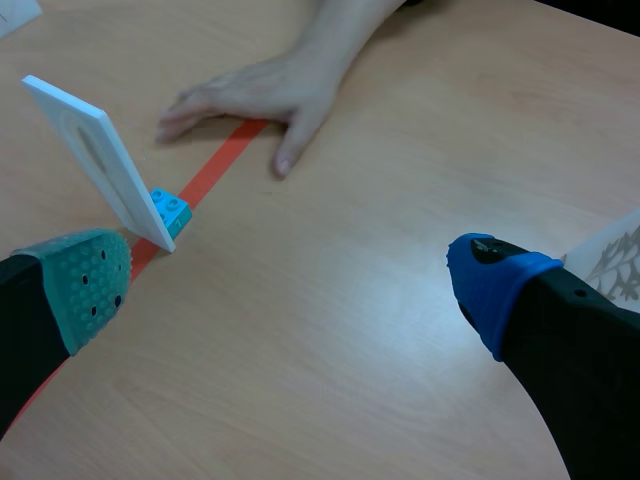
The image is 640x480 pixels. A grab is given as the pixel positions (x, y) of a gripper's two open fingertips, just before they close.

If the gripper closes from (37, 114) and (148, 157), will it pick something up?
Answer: Yes

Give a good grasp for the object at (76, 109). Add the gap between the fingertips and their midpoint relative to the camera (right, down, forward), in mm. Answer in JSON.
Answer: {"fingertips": [[25, 126], [154, 152]], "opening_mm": 76, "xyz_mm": [-132, -55, 216]}

